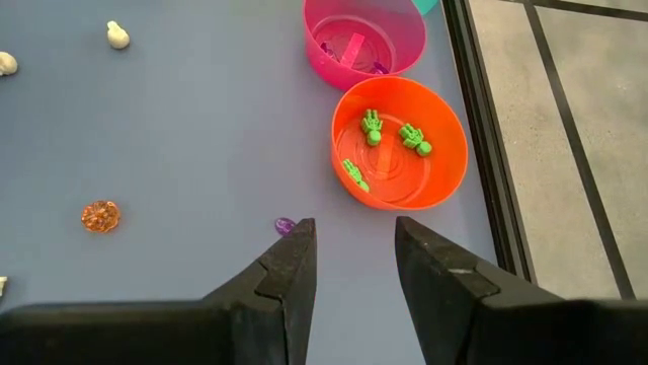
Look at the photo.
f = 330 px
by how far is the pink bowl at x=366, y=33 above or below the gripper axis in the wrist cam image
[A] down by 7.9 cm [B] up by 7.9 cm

B

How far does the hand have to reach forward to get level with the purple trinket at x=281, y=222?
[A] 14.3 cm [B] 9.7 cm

A

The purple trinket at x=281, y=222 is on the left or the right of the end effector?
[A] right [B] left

B

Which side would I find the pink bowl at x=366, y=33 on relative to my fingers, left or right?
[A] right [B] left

A

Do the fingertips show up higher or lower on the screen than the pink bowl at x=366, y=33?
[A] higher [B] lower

B

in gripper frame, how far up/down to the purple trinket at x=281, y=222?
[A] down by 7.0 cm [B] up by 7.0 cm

A

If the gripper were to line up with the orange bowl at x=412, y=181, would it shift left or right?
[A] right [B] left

A

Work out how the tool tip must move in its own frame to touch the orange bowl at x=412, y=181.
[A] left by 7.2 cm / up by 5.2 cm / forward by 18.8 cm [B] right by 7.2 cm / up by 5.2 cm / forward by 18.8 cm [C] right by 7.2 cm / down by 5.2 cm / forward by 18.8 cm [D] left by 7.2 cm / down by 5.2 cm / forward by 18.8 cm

C

